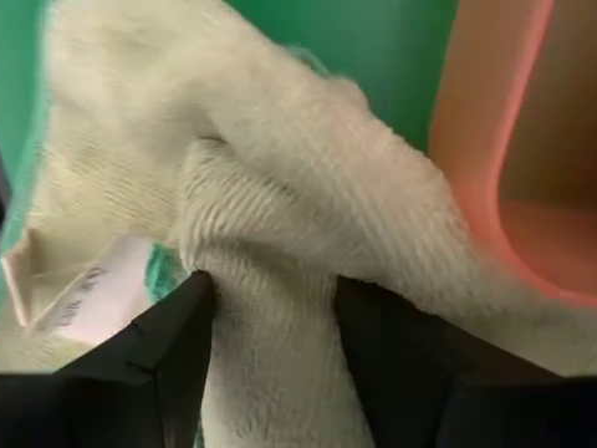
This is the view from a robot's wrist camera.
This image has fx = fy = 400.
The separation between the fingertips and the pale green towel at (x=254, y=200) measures 2.8cm.
